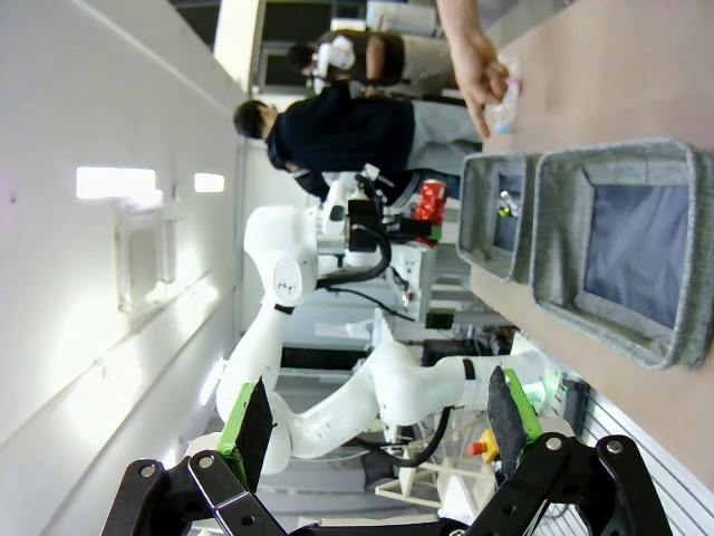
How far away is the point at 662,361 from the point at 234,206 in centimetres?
580.6

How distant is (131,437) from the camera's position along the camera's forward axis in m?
2.505

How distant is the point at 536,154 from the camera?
595mm

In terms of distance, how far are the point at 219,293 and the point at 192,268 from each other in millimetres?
996

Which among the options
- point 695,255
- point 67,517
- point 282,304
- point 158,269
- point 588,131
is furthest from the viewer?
point 158,269

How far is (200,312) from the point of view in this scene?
4.216m

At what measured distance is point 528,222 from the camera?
0.612 m

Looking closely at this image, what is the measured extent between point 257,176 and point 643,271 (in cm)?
595.4

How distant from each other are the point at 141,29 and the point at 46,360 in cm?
230.5

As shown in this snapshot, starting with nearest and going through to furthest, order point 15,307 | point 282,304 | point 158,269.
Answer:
point 282,304 → point 15,307 → point 158,269

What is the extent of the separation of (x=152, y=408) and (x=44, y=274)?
1.663 meters

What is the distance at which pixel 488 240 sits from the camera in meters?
0.894

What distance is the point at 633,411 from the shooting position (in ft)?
1.343

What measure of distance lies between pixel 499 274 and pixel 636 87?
412mm

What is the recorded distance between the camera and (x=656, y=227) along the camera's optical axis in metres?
0.387

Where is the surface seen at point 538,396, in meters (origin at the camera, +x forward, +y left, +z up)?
(0.841, -0.413, -0.270)

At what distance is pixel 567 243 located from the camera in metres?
0.546

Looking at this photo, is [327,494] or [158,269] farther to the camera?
[327,494]

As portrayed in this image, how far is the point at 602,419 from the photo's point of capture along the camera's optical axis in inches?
25.03

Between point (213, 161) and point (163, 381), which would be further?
point (213, 161)

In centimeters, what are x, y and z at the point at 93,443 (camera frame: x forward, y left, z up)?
(197.7, 159.0, -100.3)

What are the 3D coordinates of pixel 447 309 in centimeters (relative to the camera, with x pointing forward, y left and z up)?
(218.1, -49.8, -17.3)

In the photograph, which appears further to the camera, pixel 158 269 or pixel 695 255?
pixel 158 269
